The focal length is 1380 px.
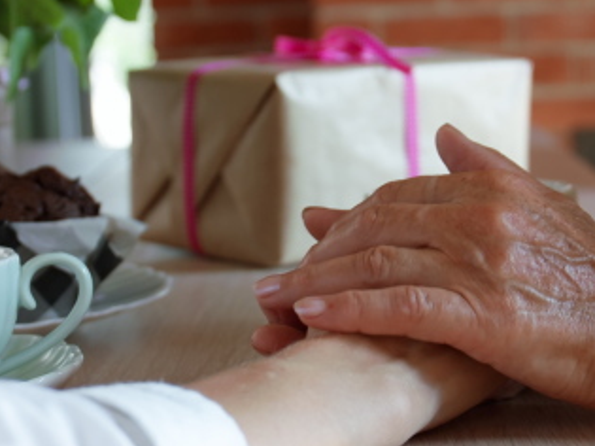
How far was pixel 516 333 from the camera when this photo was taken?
2.29ft

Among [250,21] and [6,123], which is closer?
[6,123]

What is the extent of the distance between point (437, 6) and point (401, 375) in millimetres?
2182

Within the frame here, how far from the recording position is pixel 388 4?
2.80 metres

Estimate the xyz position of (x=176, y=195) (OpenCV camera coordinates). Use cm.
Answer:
(-11, -2, 124)

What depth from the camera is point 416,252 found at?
0.74 meters

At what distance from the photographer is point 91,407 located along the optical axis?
1.60ft

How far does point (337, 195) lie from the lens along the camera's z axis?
1.19 m

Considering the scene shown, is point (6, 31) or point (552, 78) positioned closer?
point (6, 31)

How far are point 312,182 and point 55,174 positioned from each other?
0.27 m

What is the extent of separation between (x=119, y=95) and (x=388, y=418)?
127 inches

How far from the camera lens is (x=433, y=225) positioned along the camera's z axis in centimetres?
74

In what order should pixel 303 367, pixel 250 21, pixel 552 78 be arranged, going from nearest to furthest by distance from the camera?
1. pixel 303 367
2. pixel 552 78
3. pixel 250 21

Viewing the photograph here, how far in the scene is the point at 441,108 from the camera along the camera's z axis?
4.09 ft

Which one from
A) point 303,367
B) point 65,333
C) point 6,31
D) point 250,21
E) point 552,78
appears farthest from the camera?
point 250,21

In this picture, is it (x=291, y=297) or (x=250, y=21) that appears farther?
(x=250, y=21)

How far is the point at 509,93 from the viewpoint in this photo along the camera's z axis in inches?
50.8

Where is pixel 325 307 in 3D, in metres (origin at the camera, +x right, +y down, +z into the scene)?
(0.01, 0.04, 0.71)

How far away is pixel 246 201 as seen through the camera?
117 centimetres

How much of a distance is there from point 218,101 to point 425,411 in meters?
0.57

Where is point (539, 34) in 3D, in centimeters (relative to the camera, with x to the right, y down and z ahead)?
(49, -38, 278)

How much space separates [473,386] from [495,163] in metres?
0.16

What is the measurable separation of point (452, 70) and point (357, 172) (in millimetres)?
137
